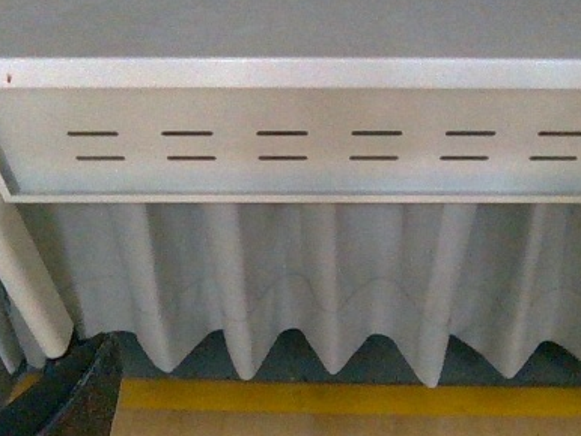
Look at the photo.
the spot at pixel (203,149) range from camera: 55 cm
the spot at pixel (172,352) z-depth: 79 cm
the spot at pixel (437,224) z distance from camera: 71 cm
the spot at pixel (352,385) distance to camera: 82 cm
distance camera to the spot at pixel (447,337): 77 cm
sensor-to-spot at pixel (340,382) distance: 82 cm
